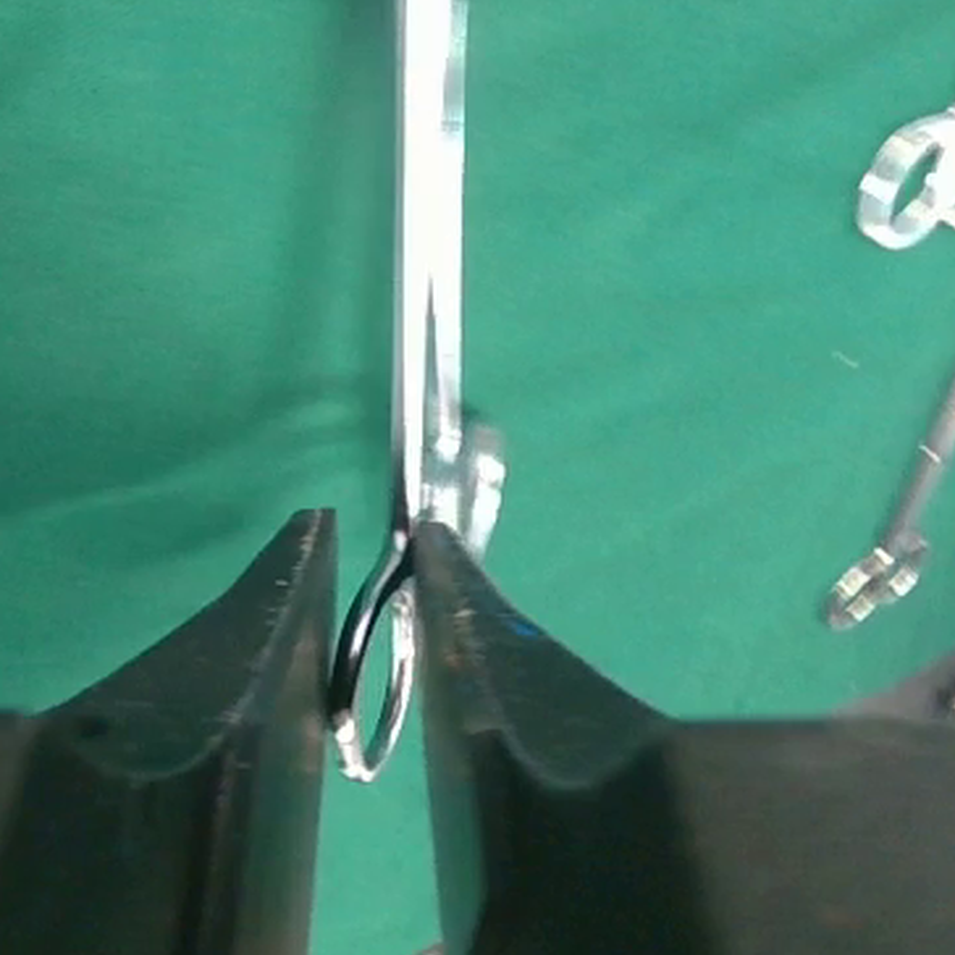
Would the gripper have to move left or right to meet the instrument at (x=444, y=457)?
For the instrument at (x=444, y=457), it's right.
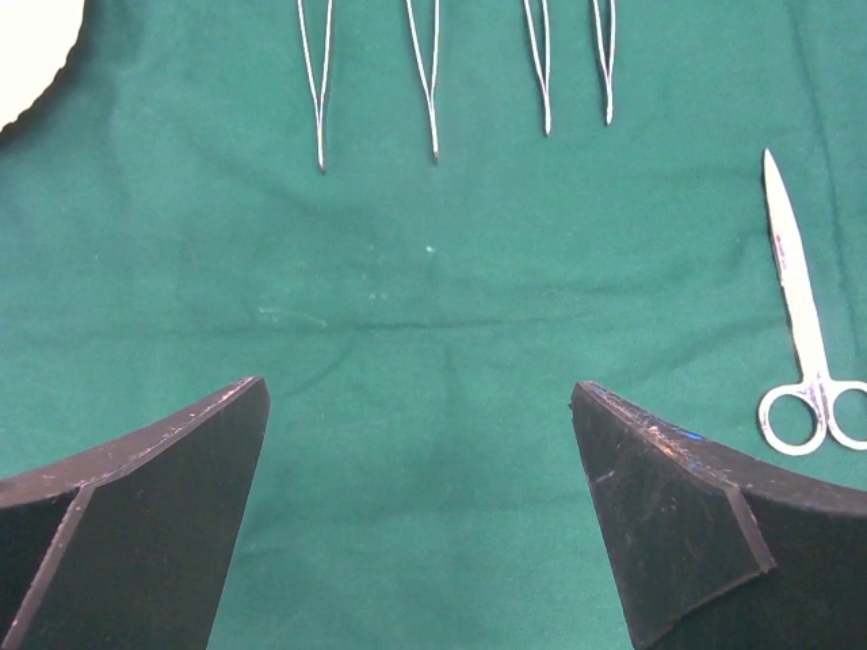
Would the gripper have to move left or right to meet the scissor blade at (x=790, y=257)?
For the scissor blade at (x=790, y=257), it's right.
